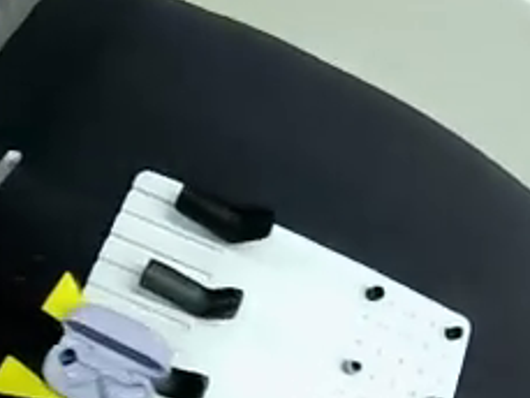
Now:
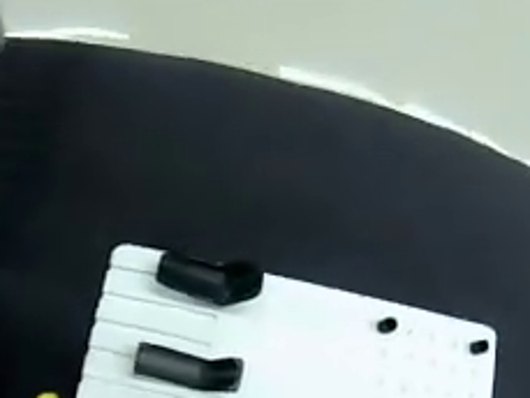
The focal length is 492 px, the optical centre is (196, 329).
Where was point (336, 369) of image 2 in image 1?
[323, 321]
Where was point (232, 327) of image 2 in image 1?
[235, 264]
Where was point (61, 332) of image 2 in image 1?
[76, 238]
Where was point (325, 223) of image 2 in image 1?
[334, 192]
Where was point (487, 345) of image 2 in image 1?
[461, 334]
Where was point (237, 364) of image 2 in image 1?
[236, 294]
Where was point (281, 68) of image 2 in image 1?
[321, 48]
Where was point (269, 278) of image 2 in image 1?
[277, 229]
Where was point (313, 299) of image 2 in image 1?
[313, 255]
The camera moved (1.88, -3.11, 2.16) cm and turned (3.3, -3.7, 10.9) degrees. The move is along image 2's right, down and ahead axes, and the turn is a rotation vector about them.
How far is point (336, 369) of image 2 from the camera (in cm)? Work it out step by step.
In image 1: (323, 321)
Lens distortion: small
Corrected for the turn = (323, 321) rotated by (-3.3, 3.7, -10.9) degrees = (356, 322)
Shift in y = 322 - 369 = -47 px
Pixels from centre = 322 - 329 = -7 px
Depth = (focal length · move down - pixels from centre · move ahead) / shift = (492 · (-3.11) - (-7) · 2.16) / (-47) = (-1530.12 - (-15.12)) / (-47) = -1515 / (-47) = 32.2 cm
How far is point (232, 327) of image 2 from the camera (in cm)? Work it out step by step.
In image 1: (235, 264)
Lens distortion: small
Corrected for the turn = (235, 264) rotated by (-3.3, 3.7, -10.9) degrees = (256, 283)
Shift in y = 283 - 327 = -44 px
Pixels from centre = 283 - 329 = -46 px
Depth = (focal length · move down - pixels from centre · move ahead) / shift = (492 · (-3.11) - (-46) · 2.16) / (-44) = (-1530.12 - (-99.36)) / (-44) = -1430.76 / (-44) = 32.5 cm
